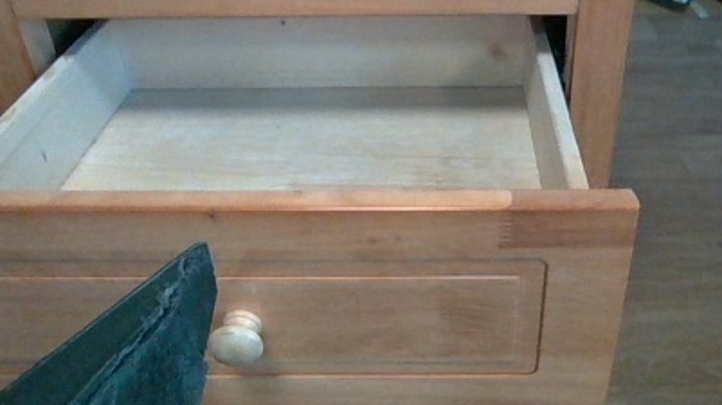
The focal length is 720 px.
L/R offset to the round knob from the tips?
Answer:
left 3.9 inches
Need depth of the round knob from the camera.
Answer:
about 12.9 inches
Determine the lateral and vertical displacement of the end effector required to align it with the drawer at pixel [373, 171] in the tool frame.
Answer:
left 2.1 inches and down 8.9 inches
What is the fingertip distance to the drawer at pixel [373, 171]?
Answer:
about 16.1 inches
